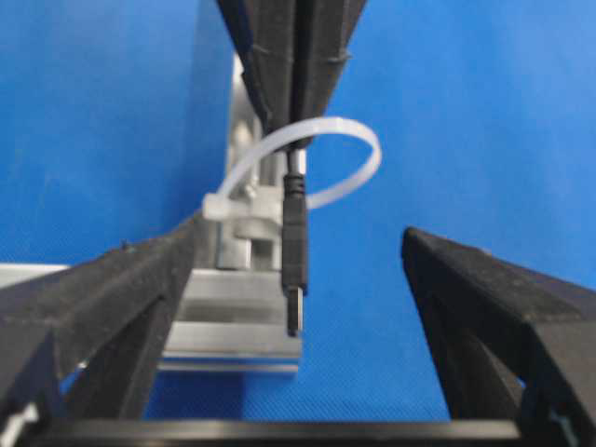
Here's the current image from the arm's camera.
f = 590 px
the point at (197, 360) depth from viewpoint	0.190m
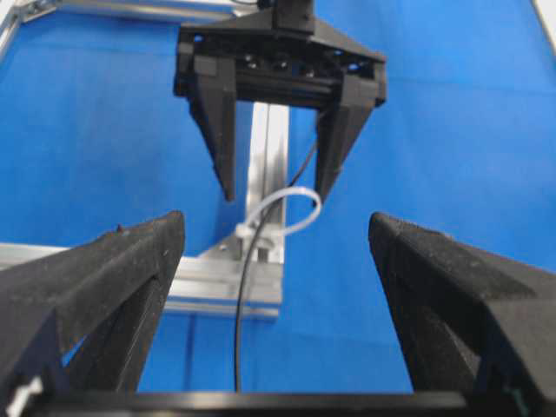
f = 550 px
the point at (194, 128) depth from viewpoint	0.489m
